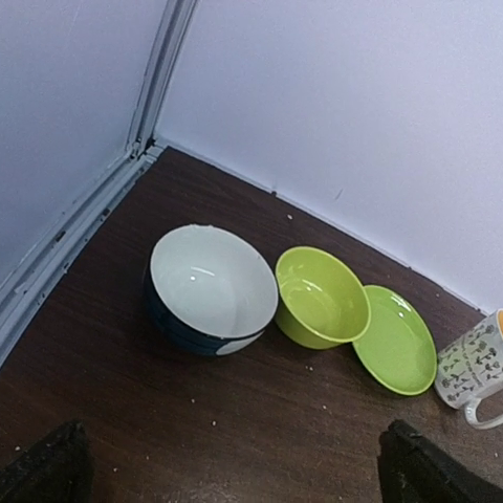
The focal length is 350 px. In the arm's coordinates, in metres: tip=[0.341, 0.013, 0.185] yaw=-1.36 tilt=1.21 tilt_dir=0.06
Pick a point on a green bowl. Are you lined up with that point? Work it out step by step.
Green bowl: pixel (324, 306)
Spot straight below the gripper: (144, 491)
Gap right in the picture: about 0.166 m
Gap up in the picture: about 0.201 m
Picture right, in the arm's axes = (cos(yaw), sin(yaw)) = (cos(-1.36), sin(-1.36)) = (0.209, -0.978)
Picture up, in the arm's axes = (-sin(yaw), cos(yaw)) = (0.978, 0.209)
Move = gap right * picture right + gap up * picture up = 0.166 * (0.209, -0.978) + 0.201 * (0.978, 0.209) = (0.231, -0.120) m
Goal = tip + move = (0.341, 0.013) + (0.231, -0.120) = (0.572, -0.107) m
Distance to move = sqrt(0.231^2 + (-0.120)^2) = 0.260 m
Lined up (within 0.02 m)? 0.260 >= 0.02, so no
